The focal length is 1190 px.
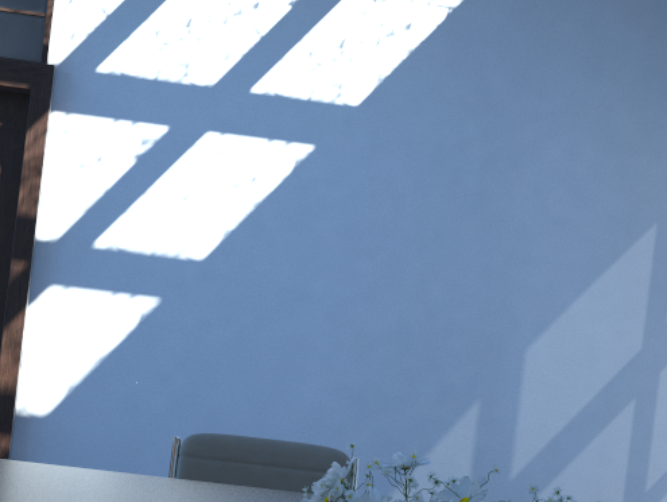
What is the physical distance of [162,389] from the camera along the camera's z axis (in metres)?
5.88

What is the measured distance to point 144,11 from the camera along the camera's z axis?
19.7ft

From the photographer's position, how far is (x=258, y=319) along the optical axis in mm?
5966

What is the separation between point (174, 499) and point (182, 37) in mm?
3672

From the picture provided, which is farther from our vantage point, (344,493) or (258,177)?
(258,177)

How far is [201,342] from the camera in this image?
5.92 meters

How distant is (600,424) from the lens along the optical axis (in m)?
6.18

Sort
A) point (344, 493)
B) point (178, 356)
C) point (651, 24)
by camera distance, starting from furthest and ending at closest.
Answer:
point (651, 24), point (178, 356), point (344, 493)

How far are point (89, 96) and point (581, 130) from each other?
8.17 feet

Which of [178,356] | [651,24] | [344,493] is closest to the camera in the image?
[344,493]

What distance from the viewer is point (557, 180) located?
6.23 meters

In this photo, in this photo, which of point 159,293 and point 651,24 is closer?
point 159,293

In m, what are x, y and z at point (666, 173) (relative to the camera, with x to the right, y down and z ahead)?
(1.69, -0.39, 6.31)

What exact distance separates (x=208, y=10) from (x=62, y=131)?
0.94 metres

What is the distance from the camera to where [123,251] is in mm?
5896

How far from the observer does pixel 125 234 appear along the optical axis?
591 centimetres

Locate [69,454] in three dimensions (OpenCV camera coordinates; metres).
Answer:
(-1.31, 1.00, 5.79)

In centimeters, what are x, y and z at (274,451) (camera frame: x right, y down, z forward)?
(-17, 59, 349)

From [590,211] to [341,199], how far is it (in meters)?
1.28

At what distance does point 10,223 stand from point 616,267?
3.08 m

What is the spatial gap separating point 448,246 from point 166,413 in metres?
1.65

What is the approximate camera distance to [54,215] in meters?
5.86

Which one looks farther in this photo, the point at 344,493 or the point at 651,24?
the point at 651,24
